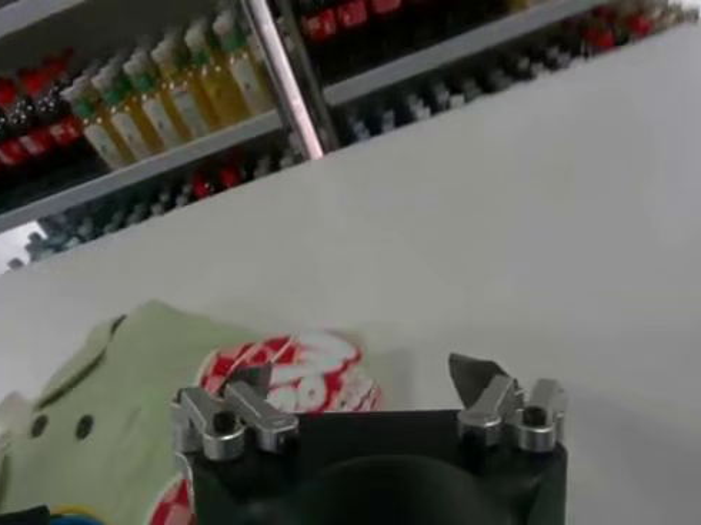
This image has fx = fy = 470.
measured depth of point 643,201: 0.33 m
point 507,49 depth value: 1.23 m
depth at point 501,270: 0.32 m
point 47,107 distance from viewpoint: 1.03 m
3D distance between point 643,201 and point 164,347: 0.37 m
point 543,335 depth estimate: 0.27 m
depth of point 17,374: 0.43 m
